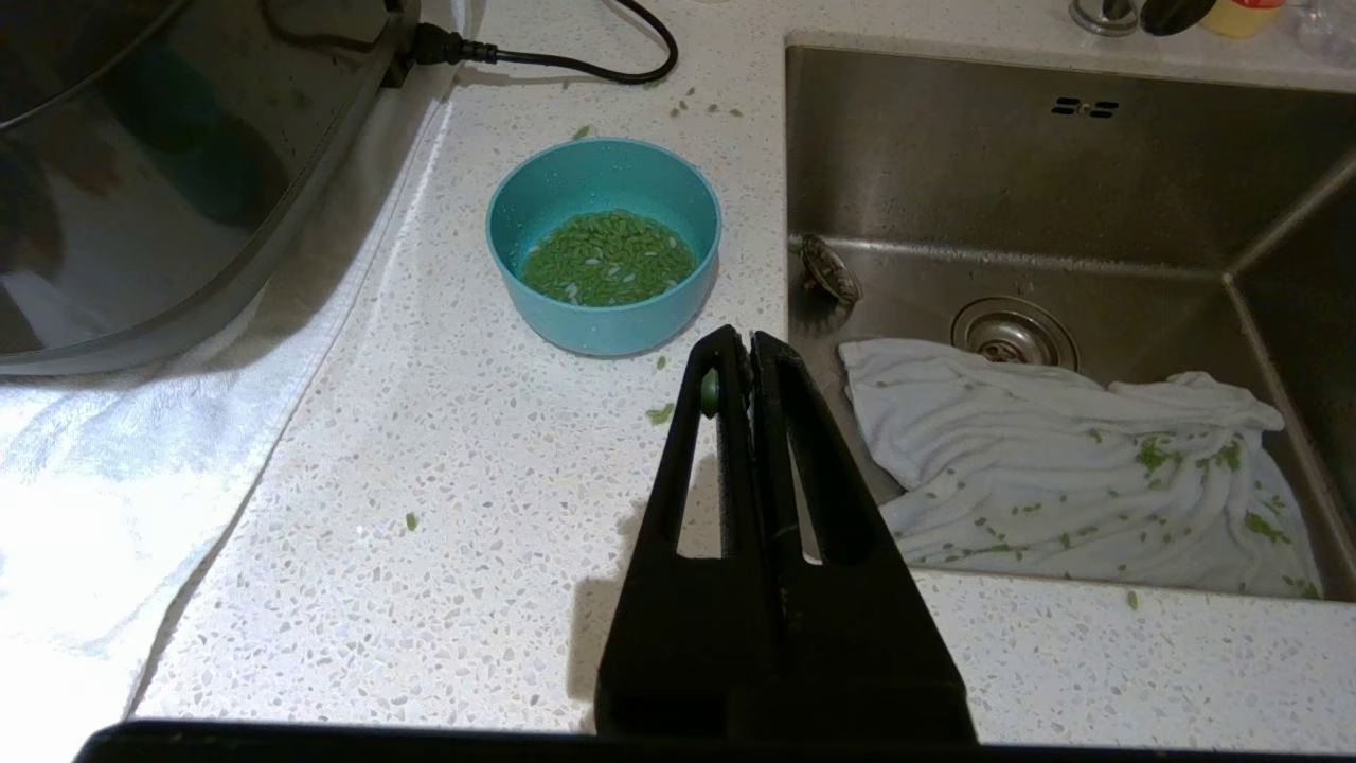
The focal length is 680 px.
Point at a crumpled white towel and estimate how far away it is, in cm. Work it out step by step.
Position in the image: (1071, 466)
Opposite edges: (867, 450), (1289, 484)
Size in pixels = √((1289 − 867)² + (484 − 450)²) = 423 px
Actual size ≈ 33.4 cm
Distance = focal length × actual size / size in pixels = 680 × 33.4 / 423 = 53.7 cm
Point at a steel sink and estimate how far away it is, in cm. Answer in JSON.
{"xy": [1018, 160], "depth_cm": 53.3}
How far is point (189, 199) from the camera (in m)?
0.230
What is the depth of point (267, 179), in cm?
25.7
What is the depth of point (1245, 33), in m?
0.483
